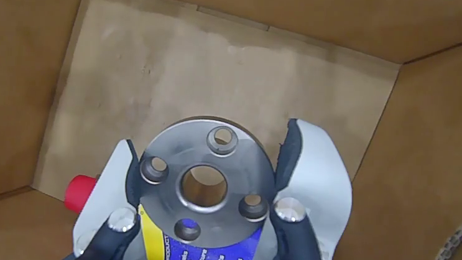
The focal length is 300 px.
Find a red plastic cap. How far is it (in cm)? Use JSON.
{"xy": [78, 190], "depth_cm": 24.4}
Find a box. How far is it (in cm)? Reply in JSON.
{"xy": [15, 5], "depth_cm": 21.3}
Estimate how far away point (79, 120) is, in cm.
28.6
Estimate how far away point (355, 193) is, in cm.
23.3
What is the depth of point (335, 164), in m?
0.10
